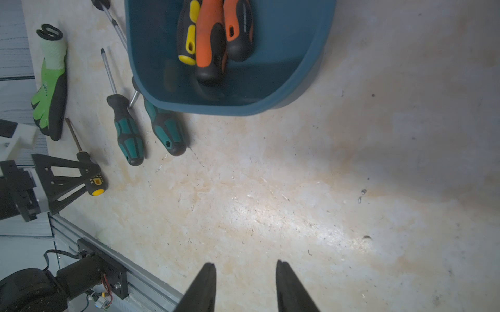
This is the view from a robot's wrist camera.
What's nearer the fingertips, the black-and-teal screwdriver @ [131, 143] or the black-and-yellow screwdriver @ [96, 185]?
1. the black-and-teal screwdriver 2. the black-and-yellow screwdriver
1
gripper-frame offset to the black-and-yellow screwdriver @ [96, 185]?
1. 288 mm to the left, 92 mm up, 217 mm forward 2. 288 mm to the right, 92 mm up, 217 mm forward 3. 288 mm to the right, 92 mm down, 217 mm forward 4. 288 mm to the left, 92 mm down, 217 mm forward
4
